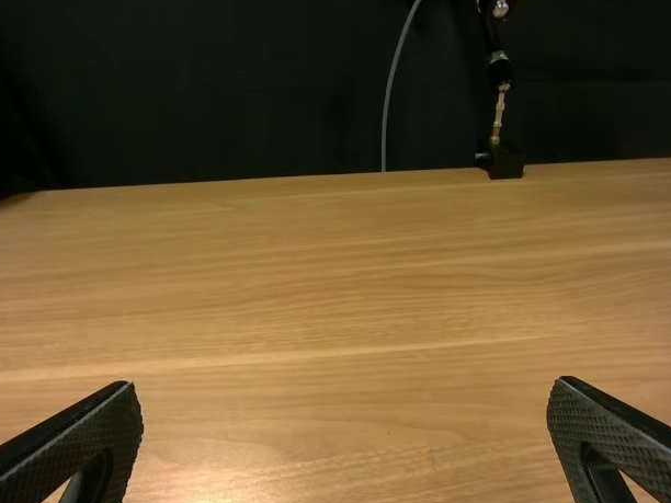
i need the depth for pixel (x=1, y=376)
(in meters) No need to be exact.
0.30 meters
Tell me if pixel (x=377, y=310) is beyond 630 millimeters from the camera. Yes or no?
no
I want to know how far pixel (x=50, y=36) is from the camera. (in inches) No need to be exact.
23 inches
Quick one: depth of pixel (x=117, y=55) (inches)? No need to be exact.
23 inches
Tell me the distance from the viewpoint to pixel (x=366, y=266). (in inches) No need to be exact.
16 inches
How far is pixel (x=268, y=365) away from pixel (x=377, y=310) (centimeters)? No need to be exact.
10 centimeters
